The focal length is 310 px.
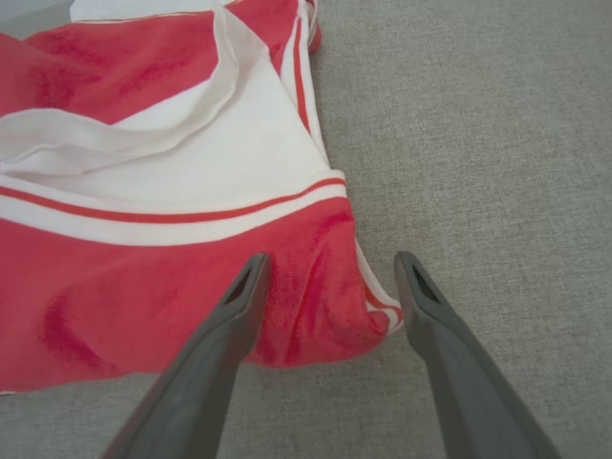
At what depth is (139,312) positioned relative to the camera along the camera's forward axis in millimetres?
122

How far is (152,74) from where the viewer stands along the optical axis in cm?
19.3

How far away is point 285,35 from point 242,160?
82mm

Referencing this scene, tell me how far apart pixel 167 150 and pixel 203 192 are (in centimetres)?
3.2

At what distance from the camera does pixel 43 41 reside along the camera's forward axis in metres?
0.21

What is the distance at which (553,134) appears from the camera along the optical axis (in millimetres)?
129

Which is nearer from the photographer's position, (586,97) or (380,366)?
(380,366)

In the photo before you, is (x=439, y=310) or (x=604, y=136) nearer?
(x=439, y=310)

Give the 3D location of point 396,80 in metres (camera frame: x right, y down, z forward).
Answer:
(0.046, -0.075, 0.158)

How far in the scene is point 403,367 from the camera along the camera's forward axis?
0.11m

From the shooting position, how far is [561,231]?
112 mm

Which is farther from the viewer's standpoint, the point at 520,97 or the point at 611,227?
the point at 520,97

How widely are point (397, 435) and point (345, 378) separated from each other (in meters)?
0.03

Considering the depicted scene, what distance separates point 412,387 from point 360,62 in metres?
0.16

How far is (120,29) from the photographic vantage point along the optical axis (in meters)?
0.21

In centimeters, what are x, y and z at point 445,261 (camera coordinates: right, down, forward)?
(5.5, 1.2, 11.7)

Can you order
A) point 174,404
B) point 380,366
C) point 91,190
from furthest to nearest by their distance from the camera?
point 91,190 → point 380,366 → point 174,404

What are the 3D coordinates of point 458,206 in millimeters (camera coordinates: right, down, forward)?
(63, -10, 125)

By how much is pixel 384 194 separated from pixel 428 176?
0.068 ft

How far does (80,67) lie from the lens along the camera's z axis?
0.20m

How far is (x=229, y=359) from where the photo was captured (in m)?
0.08

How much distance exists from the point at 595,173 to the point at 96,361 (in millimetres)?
213

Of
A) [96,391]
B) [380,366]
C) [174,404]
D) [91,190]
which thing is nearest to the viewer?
[174,404]
